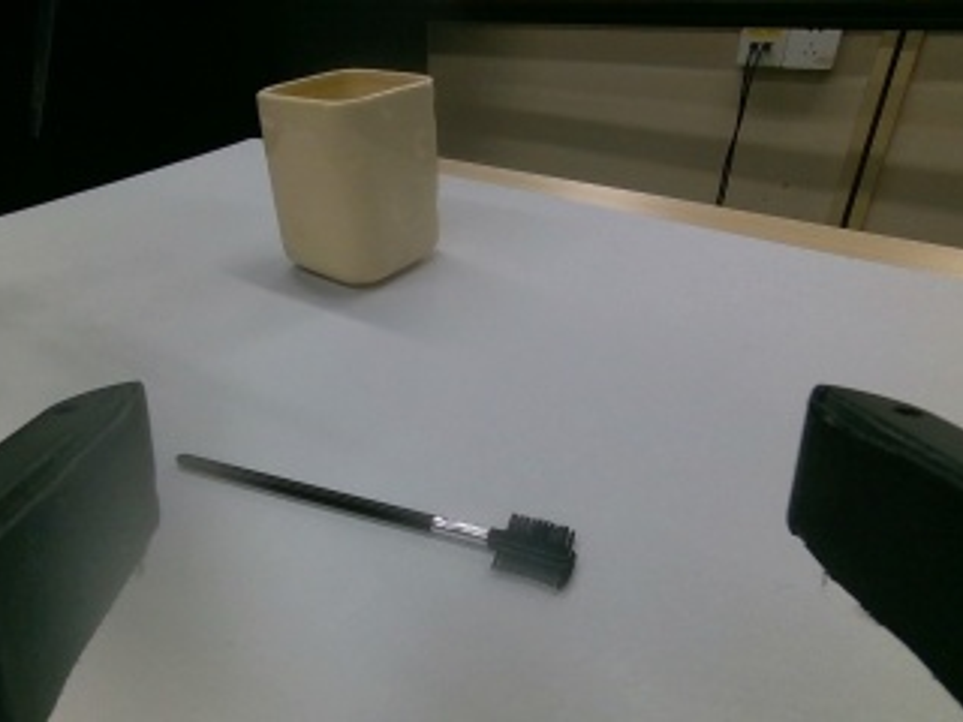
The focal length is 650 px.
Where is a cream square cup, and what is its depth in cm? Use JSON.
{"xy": [347, 118], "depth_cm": 33.6}
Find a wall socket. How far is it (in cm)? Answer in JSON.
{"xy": [805, 49], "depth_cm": 119.6}
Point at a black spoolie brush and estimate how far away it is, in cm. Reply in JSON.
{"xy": [534, 543], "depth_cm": 21.8}
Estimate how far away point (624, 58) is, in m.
1.400
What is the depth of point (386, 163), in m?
0.361
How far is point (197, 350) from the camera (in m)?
0.349
